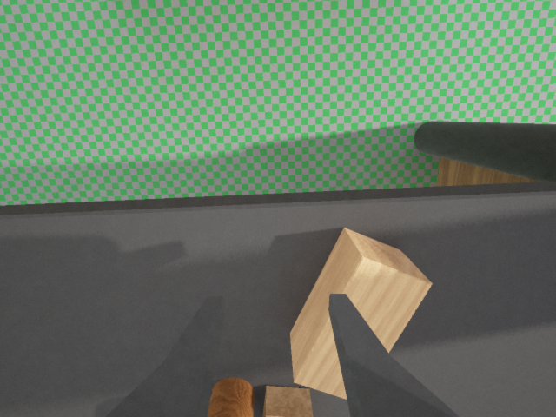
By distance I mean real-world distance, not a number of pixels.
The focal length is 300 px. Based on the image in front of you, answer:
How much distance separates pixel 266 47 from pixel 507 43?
2.044ft

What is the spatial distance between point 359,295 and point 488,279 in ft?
0.37

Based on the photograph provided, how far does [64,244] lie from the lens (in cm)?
19.6

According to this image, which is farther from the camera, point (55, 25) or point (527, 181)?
point (55, 25)

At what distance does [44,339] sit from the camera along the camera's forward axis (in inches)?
8.54

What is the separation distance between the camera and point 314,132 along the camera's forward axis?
0.84 m

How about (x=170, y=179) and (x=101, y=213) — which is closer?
(x=101, y=213)

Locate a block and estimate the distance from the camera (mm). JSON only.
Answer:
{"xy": [372, 292], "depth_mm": 160}

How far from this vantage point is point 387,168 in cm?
87.4

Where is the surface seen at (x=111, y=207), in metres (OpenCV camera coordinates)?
(-0.109, -0.001, 0.200)

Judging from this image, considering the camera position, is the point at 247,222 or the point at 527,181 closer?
the point at 247,222

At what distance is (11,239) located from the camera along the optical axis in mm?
195

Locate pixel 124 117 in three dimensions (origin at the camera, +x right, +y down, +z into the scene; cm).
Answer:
(-41.5, -24.6, 82.4)

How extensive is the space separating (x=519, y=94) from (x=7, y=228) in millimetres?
1083

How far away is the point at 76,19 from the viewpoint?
29.73 inches

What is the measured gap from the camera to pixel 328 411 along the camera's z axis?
0.24 m

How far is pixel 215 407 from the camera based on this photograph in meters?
0.21

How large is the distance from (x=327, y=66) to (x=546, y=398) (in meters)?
0.77
